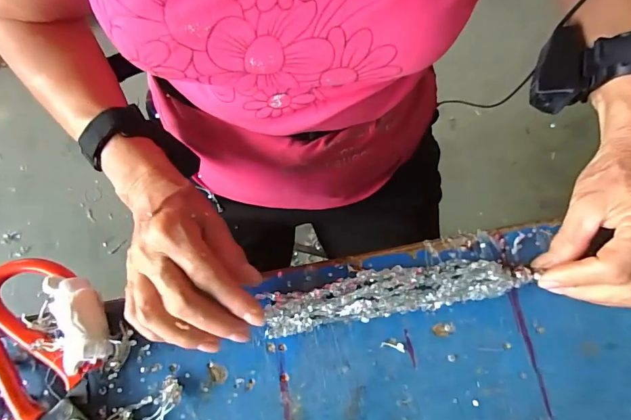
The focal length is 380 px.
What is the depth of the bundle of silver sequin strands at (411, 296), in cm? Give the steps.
Edge pixels: (263, 315), (526, 268)
True size: about 18.9 cm
Apparent size = sqrt((526 - 263)^2 + (315 - 268)^2) = 267 px
Depth = focal length * true size / apparent size = 380 * 18.9 / 267 = 26.9 cm
